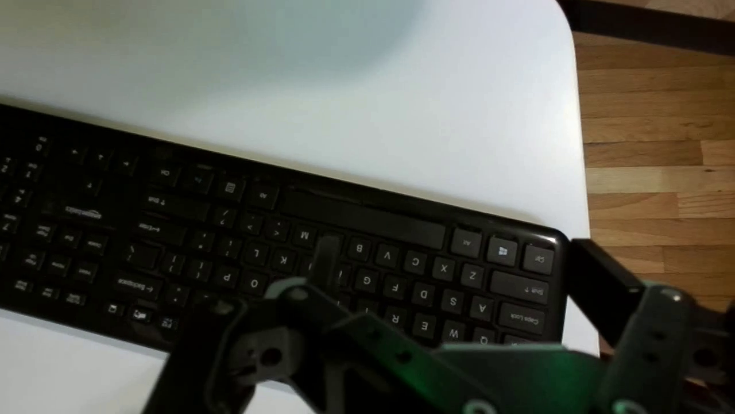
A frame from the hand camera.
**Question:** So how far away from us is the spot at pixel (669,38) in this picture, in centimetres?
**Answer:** roughly 38.4 cm

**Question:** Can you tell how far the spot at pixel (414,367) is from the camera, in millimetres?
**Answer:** roughly 81 mm

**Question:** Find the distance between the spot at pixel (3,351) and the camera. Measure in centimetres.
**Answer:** roughly 29.4 cm

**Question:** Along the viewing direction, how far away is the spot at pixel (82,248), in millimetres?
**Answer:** roughly 286 mm

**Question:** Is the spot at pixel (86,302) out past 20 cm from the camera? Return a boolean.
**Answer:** true

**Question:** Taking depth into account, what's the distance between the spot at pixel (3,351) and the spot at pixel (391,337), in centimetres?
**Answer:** roughly 33.8 cm

